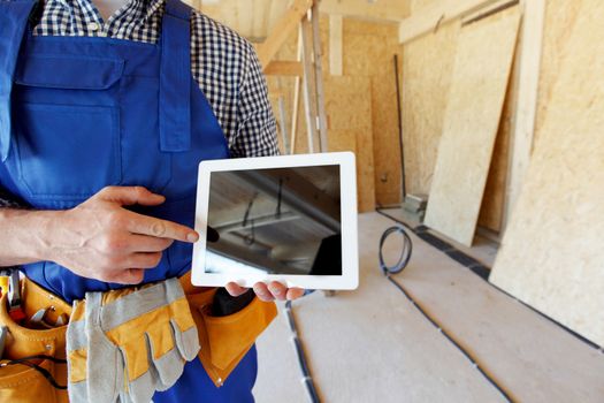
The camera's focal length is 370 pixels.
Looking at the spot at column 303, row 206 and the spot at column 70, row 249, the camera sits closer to the spot at column 70, row 249.
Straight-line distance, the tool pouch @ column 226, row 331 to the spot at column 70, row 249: 27.8 cm.
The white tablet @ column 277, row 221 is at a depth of 57.3 cm.
